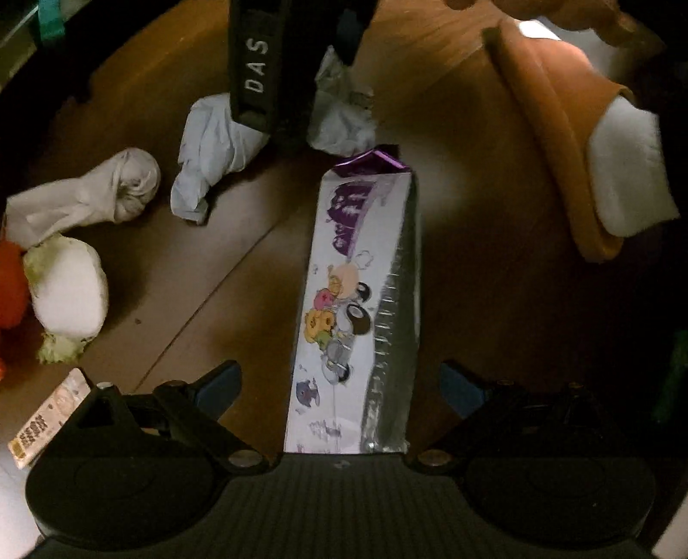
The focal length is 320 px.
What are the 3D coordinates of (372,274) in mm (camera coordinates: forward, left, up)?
(130, -13, 5)

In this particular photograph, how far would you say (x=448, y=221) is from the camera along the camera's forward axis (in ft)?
0.667

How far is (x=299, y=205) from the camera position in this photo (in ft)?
0.615

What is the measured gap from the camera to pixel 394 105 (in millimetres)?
198

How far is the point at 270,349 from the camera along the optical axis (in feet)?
0.603

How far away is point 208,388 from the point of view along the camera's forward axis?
99 mm

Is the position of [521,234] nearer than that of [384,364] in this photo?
No

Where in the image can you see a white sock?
(631,172)

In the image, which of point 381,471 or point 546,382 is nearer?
point 381,471

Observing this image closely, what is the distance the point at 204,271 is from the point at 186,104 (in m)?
0.116

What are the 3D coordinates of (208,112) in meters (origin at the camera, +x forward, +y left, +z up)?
(0.142, 0.069, 0.091)

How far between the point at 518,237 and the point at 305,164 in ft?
0.535

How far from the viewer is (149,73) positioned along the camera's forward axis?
0.552 feet

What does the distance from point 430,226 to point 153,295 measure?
0.593 ft

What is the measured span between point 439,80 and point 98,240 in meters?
0.273

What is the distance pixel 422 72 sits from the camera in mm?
203

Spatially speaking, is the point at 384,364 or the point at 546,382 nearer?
the point at 384,364

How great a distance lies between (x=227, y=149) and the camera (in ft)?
0.499
